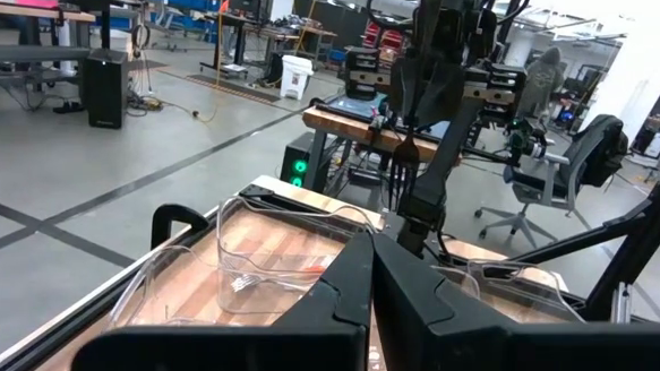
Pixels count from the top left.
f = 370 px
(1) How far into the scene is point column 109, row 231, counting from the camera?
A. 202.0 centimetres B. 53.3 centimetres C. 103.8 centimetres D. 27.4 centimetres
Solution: A
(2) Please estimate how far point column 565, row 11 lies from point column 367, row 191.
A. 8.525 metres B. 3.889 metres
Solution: B
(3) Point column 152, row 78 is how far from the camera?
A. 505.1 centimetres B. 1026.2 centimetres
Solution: A
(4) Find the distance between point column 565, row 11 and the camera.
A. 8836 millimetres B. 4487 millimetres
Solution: B
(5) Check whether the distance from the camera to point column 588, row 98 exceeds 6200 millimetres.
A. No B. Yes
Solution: A
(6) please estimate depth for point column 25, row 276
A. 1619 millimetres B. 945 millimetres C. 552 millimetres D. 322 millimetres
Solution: A
